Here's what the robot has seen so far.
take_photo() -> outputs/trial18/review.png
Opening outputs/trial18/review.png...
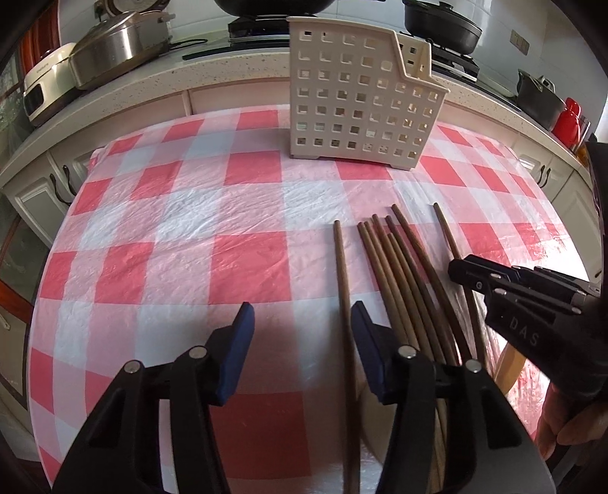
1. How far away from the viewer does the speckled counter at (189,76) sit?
9.3 in
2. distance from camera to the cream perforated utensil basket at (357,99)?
6.9 in
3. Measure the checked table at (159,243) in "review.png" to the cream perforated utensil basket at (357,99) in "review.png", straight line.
8.3 in
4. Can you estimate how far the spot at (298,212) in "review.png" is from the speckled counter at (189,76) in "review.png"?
10.6 in
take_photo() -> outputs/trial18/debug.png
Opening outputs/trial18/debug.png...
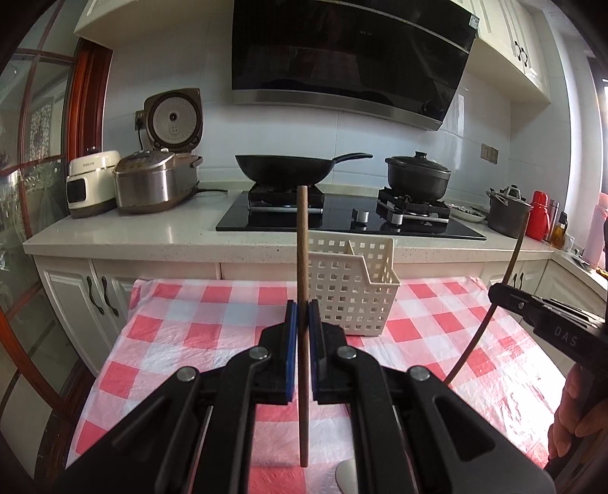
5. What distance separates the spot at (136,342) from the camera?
11.4 in
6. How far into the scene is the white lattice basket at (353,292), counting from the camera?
12.6 in
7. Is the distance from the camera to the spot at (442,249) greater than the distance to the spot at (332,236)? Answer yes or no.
yes
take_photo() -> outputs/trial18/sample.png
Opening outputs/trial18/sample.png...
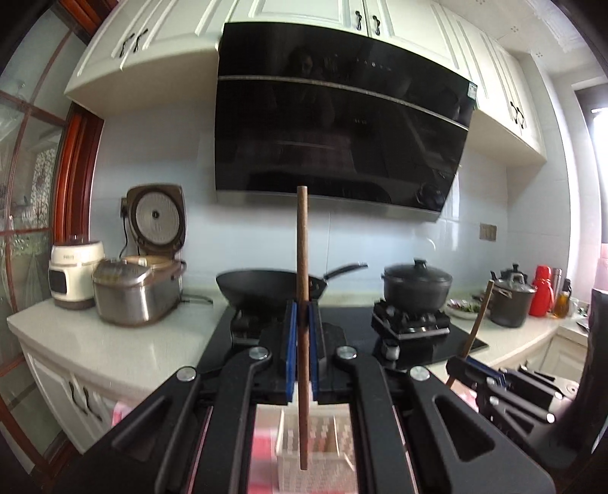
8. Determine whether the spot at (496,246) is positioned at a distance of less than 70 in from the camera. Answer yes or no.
yes
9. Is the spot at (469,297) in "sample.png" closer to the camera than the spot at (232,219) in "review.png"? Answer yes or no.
no
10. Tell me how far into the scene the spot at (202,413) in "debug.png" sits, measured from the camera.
2.4 in
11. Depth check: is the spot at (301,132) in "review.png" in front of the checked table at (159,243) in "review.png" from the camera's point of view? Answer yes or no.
no
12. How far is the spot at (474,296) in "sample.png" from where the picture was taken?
38.0 in
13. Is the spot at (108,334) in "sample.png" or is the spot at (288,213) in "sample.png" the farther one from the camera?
the spot at (288,213) in "sample.png"
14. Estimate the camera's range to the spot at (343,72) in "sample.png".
21.7 in
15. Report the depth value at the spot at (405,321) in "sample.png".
24.6 in
